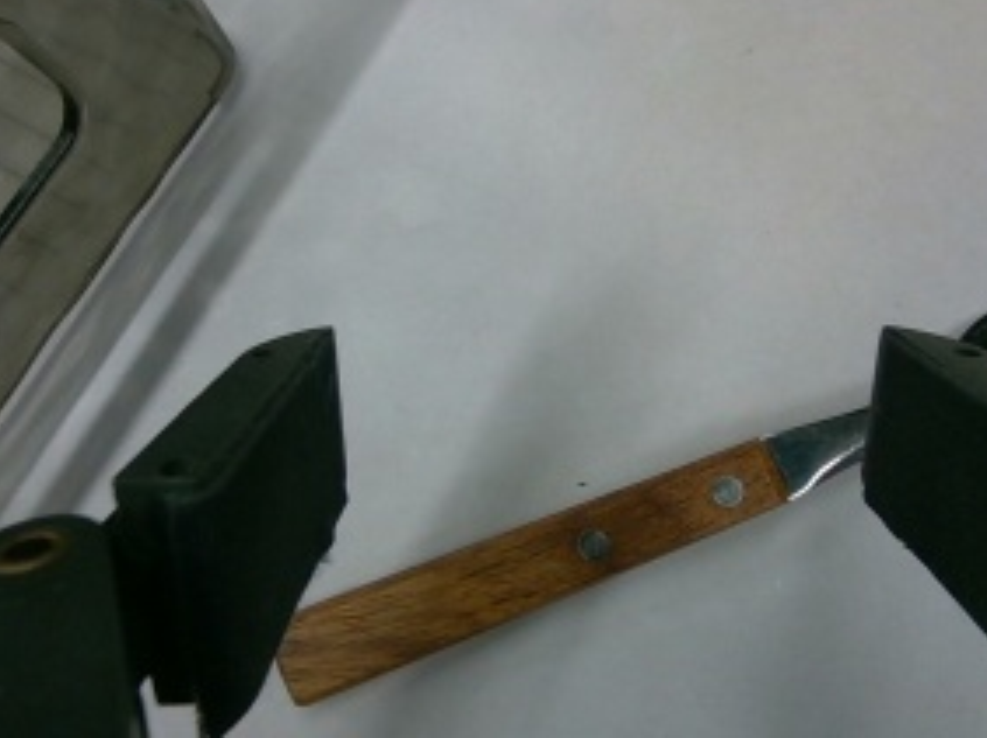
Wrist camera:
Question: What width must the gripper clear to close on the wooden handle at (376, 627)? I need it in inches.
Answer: Approximately 0.5in.

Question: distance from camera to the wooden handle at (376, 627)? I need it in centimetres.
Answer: Around 13.7cm.

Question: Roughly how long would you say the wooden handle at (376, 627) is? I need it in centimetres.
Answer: That's around 9.7cm.

